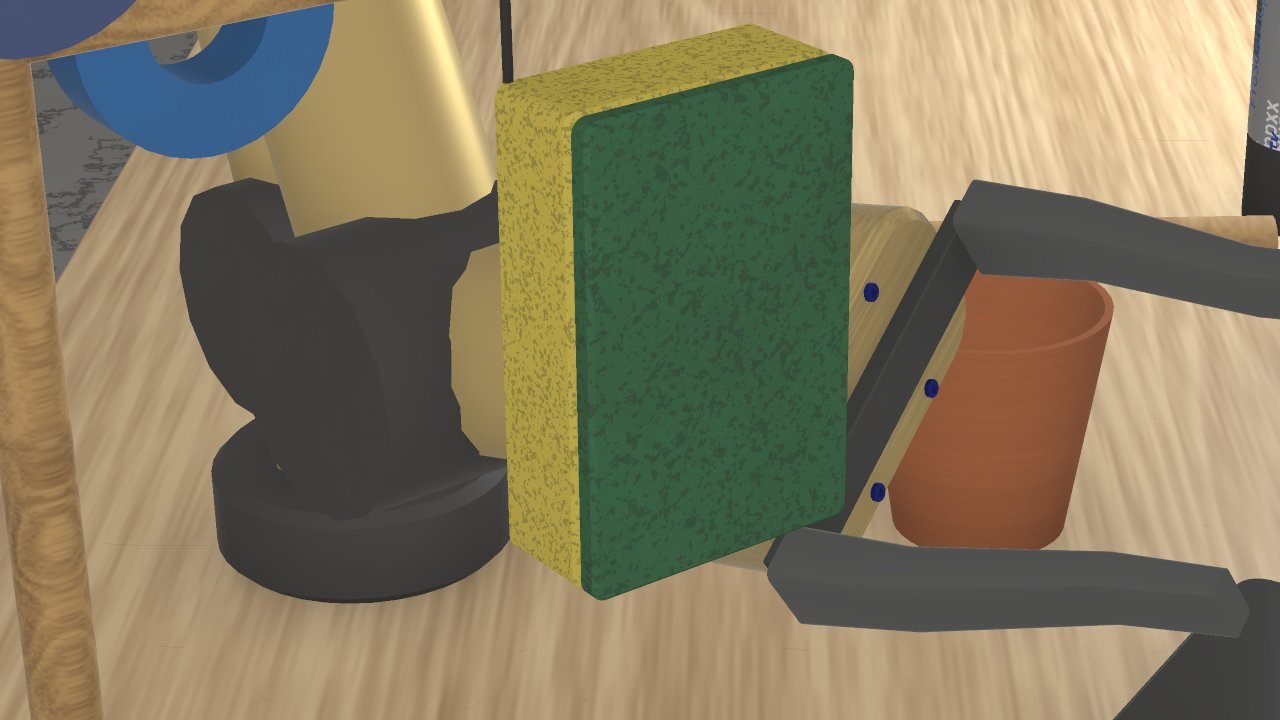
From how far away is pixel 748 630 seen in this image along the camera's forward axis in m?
0.951

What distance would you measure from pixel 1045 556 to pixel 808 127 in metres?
0.127

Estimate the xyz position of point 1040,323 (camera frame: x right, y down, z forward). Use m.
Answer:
(0.146, -0.013, 1.021)

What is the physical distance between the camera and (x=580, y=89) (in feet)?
1.848

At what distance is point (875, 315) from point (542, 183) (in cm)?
17.3

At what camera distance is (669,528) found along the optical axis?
592 mm

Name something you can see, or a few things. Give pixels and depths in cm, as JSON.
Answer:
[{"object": "cup", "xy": [1006, 418], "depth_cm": 96.0}]

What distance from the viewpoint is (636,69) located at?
0.574 meters

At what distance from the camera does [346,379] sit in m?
0.768

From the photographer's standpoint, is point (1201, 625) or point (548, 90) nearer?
point (548, 90)

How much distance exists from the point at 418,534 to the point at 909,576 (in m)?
0.337

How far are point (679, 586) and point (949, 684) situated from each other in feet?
0.364

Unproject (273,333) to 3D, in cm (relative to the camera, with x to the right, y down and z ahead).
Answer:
(-10.4, -0.8, 79.6)

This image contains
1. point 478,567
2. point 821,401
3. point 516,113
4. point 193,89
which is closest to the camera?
point 516,113

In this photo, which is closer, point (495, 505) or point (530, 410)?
point (530, 410)

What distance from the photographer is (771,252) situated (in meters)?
0.584

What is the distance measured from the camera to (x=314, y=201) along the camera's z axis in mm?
803

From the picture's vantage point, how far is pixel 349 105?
80.3 cm
